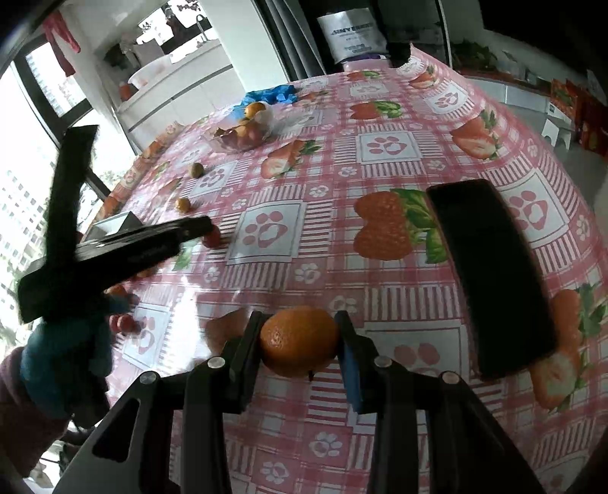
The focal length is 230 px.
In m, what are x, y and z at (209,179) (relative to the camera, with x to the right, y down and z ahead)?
(-0.139, -0.127, 0.335)

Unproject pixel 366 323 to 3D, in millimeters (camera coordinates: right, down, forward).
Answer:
(46, 42, 148)

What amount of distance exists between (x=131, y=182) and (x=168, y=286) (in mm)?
487

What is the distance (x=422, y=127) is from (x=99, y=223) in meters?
0.639

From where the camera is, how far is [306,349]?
8.7cm

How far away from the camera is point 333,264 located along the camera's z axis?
0.593 feet

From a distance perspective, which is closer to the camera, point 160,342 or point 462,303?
point 462,303

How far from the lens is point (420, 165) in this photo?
0.210m

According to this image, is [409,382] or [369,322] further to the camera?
[369,322]

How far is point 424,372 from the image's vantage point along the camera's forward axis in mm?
117

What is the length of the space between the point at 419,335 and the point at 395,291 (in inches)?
1.42

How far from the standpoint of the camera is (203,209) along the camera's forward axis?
11.44 inches

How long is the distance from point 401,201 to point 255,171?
0.195 m

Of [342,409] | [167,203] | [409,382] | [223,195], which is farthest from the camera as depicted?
[167,203]

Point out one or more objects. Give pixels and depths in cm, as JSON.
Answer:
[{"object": "orange mandarin", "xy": [300, 341], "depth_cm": 8.8}]

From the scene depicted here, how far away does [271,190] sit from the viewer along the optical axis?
25.8 centimetres

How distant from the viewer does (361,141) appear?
10.34 inches

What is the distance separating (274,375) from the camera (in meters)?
0.147
